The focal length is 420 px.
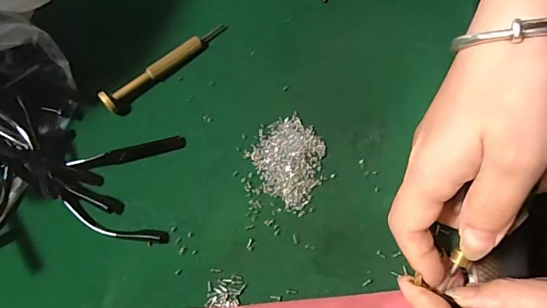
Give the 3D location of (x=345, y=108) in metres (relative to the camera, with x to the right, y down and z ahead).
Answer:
(0.046, -0.029, 0.270)

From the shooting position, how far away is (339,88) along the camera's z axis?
27.5cm

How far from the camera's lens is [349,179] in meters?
0.25

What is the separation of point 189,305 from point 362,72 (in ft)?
0.59

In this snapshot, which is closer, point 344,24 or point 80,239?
point 80,239

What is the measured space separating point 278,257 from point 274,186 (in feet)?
0.14

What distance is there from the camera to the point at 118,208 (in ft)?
0.83

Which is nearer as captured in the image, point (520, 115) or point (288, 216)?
point (520, 115)

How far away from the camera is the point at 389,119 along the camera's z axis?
0.871 feet

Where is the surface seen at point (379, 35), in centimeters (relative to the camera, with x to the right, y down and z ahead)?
(7.2, -8.1, 28.7)

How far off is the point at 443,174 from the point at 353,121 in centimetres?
9.6

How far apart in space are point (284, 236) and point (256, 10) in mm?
159

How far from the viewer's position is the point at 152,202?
0.26 m

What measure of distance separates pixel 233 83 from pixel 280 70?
33 millimetres

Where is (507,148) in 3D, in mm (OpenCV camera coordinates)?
(88, -2, 158)

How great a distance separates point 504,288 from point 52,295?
237 mm

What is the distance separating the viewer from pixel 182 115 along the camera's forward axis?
270 millimetres

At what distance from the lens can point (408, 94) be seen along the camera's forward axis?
27.1cm

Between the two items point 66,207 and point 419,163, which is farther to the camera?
point 66,207

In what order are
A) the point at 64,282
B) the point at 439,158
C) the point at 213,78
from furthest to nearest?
1. the point at 213,78
2. the point at 64,282
3. the point at 439,158

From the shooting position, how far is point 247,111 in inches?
10.65

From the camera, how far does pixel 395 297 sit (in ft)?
0.74

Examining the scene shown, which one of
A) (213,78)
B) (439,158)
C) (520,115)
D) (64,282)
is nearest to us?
(520,115)
